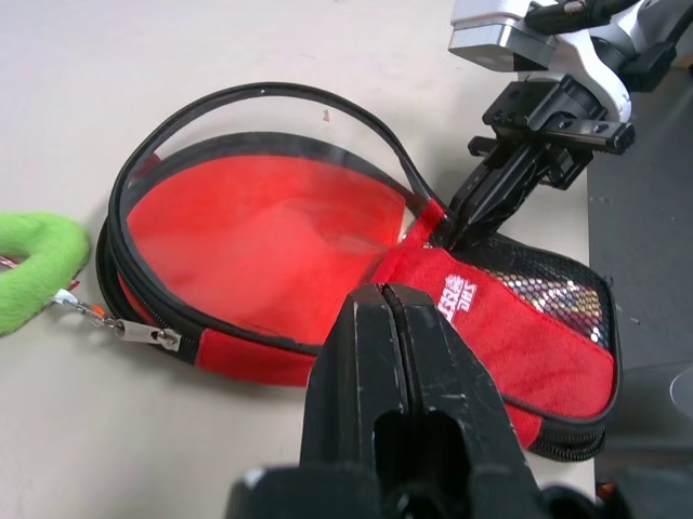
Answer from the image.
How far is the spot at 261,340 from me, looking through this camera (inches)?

6.4 inches from the camera.

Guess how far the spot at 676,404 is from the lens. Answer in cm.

Roughly 31.9 centimetres from the viewpoint.

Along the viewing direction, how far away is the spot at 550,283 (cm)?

Its depth is about 23.1 centimetres.

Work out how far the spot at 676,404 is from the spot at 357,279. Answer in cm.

About 28.8 centimetres apart.

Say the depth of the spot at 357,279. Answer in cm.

Roughly 20.7 centimetres.

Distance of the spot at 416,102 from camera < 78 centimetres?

yes

